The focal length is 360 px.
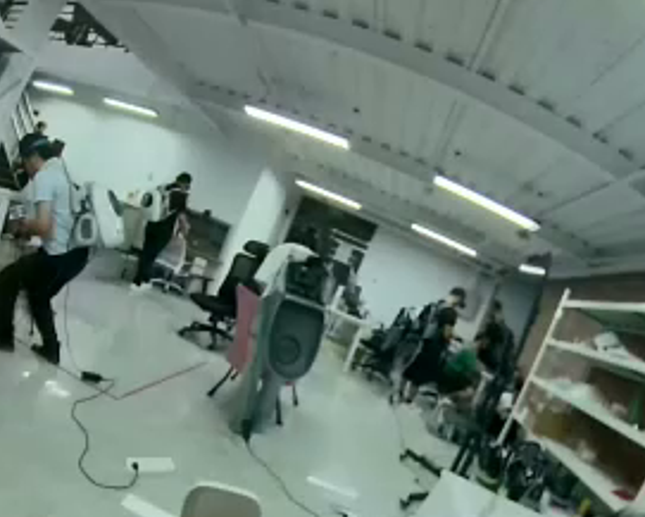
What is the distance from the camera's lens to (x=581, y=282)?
406.4 centimetres

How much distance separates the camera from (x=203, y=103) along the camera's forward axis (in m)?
4.964

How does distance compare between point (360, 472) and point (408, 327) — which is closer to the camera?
point (360, 472)

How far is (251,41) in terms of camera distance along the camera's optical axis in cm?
345.1

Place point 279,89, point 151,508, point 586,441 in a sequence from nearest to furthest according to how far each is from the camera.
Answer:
point 151,508
point 586,441
point 279,89

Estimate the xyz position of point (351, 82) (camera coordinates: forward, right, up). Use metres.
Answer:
(3.503, 0.227, 1.718)

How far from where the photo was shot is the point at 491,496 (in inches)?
58.62

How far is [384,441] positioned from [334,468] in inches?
34.78

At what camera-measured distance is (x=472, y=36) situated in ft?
7.094

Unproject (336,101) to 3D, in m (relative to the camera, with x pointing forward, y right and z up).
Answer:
(4.004, 0.115, 1.728)

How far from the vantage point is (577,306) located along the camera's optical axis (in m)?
2.851

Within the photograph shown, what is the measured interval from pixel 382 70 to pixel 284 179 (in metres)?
2.622

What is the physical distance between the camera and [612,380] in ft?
8.564

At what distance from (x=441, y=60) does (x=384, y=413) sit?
3348mm

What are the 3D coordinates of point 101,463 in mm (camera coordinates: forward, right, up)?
(1403, -1061, -857)

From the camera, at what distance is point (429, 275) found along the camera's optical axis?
510.8cm

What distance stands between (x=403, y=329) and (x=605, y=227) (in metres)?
2.740

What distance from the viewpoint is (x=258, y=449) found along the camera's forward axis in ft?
6.679

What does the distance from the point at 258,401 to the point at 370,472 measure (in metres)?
0.915

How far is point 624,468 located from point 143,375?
374.0 cm

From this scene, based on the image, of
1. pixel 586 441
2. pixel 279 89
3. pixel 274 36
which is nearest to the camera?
pixel 586 441

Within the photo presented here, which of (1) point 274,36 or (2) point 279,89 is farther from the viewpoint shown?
(2) point 279,89

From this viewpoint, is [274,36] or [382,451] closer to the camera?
[382,451]
